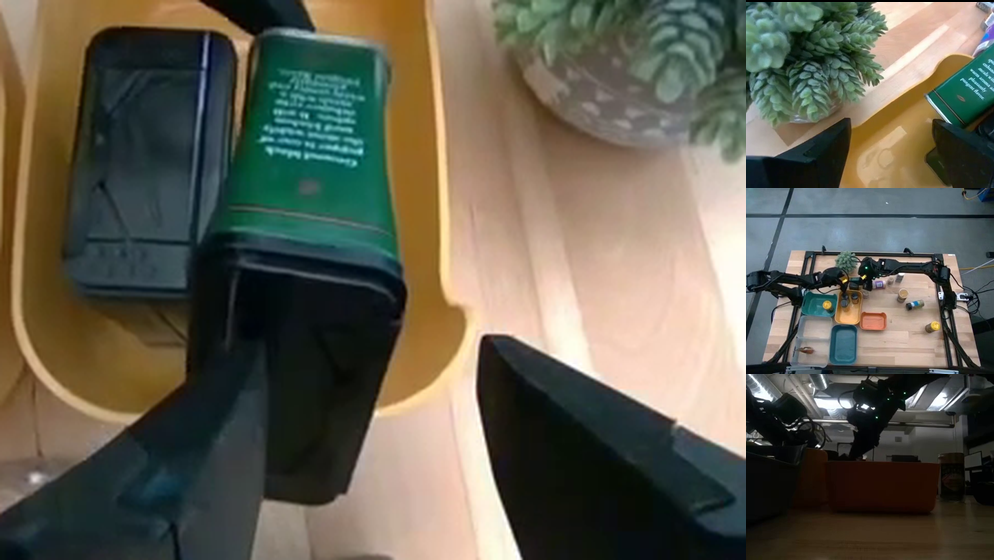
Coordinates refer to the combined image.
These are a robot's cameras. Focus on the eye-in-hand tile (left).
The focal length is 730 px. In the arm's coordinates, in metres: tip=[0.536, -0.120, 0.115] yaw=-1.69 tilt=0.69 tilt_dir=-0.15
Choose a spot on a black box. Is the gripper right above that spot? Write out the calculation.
Black box: at (134, 158)
Spot straight below the gripper: (360, 385)
Offset right in the image ≈ -0.042 m
Offset up in the image ≈ 0.047 m
Image right, in the arm's axes = (cos(yaw), sin(yaw)) = (cos(-1.69), sin(-1.69)) = (-0.119, -0.993)
Image up, in the arm's axes = (-sin(yaw), cos(yaw)) = (0.993, -0.119)
Move = offset right × image right + offset up × image up = -0.042 × (-0.119, -0.993) + 0.047 × (0.993, -0.119) = (0.052, 0.036) m
Goal = tip + move = (0.536, -0.120) + (0.052, 0.036) = (0.588, -0.084) m
Length of the move = √(0.052² + 0.036²) = 0.063 m
Lined up (within 0.02 m)? 0.063 ≥ 0.02, so no
